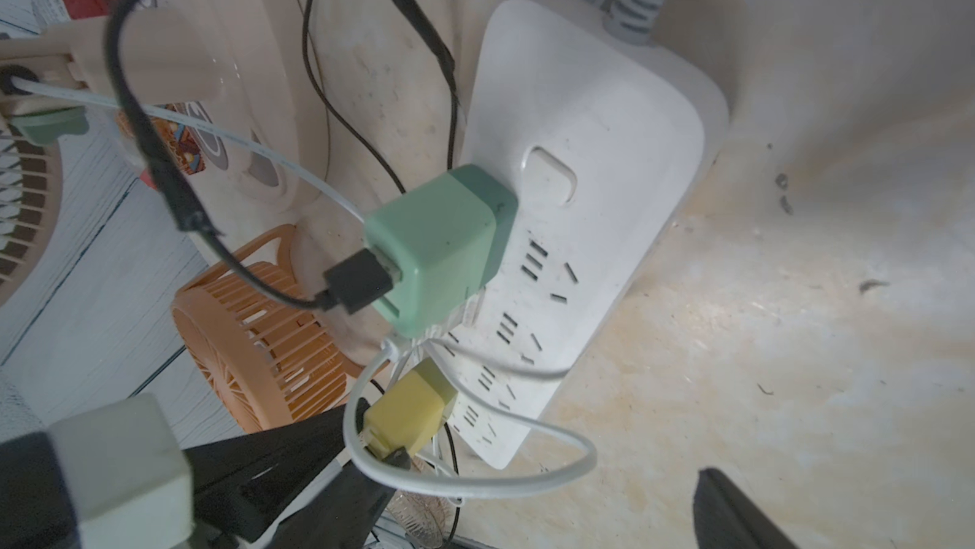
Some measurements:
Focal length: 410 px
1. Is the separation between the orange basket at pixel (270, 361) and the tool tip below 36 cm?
Yes
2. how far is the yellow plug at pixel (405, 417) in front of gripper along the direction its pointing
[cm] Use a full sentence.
The yellow plug at pixel (405, 417) lies ahead of the gripper tips, along the gripper axis, by 7.5 cm.
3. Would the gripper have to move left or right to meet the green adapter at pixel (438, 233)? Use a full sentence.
Measured against the claw, the green adapter at pixel (438, 233) lies left.
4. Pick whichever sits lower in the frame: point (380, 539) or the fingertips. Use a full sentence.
Point (380, 539) is lower in the frame.
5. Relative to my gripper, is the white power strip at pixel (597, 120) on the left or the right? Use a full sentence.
For alignment with the white power strip at pixel (597, 120), the direction of travel is right.
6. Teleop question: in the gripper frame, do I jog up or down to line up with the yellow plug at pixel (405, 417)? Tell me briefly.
You'd move down.
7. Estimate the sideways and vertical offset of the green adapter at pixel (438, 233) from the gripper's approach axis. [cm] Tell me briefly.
Go 2.9 cm to the left and 3.3 cm up.
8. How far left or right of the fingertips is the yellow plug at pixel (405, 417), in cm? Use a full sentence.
The left/right displacement of the yellow plug at pixel (405, 417) relative to the tool tip is 6.1 cm to the left.
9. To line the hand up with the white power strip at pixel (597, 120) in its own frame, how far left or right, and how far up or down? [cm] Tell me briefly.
Go 1.6 cm to the right and 6.3 cm up.
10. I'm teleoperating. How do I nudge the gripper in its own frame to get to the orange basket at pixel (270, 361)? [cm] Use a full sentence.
Move the gripper 17.7 cm to the left, 10.8 cm down and 14.7 cm forward.
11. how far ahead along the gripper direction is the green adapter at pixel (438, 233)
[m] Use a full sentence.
Ignoring sideways offset, the green adapter at pixel (438, 233) is ahead of the fingertips along the tool axis by 0.045 m.
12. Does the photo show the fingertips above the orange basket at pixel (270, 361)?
No.
